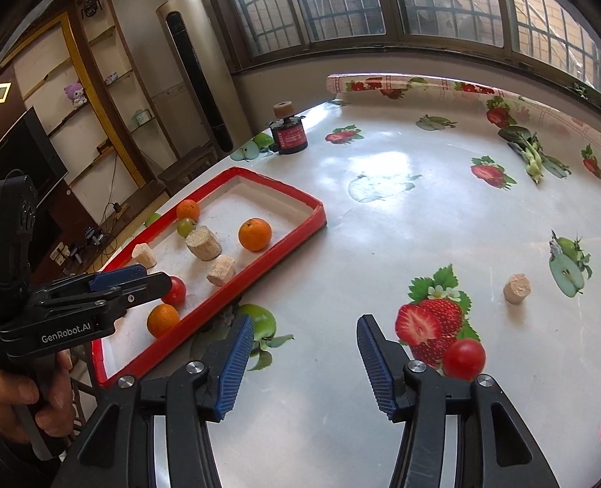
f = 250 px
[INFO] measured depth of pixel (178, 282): 9.0 inches
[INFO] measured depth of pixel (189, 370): 2.8 inches
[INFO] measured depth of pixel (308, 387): 6.3 inches
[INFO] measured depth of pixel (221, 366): 3.0 inches
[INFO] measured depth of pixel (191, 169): 56.0 inches
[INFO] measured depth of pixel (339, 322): 7.5 inches
